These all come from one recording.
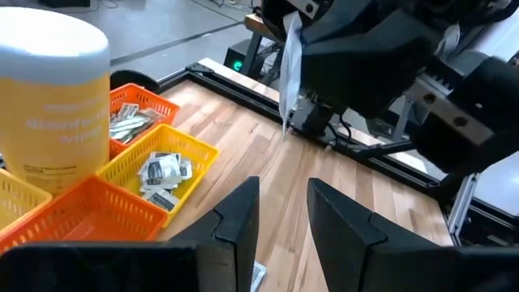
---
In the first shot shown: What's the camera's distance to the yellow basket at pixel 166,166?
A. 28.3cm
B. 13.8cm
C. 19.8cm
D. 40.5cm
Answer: D. 40.5cm
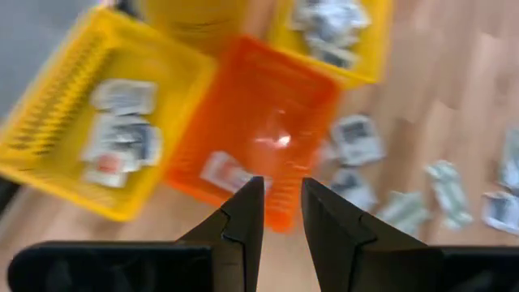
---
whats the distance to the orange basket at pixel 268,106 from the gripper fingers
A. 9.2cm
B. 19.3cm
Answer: B. 19.3cm
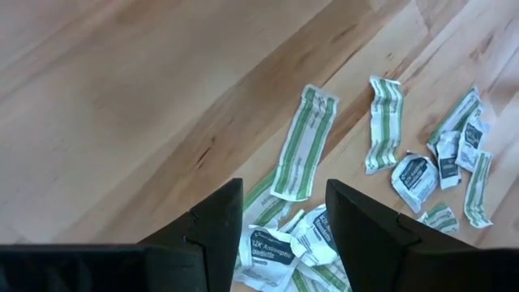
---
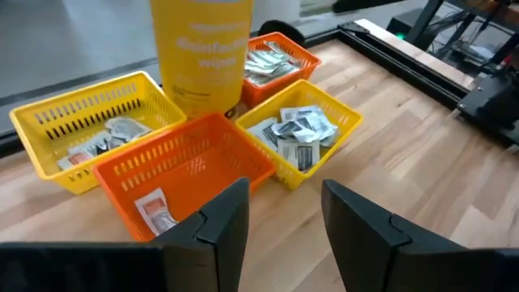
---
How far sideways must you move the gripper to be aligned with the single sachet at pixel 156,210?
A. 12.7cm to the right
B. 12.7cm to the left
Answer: B. 12.7cm to the left
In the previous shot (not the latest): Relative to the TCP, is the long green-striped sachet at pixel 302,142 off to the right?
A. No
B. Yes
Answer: B. Yes
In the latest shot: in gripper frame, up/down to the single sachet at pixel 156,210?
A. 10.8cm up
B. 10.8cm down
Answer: B. 10.8cm down
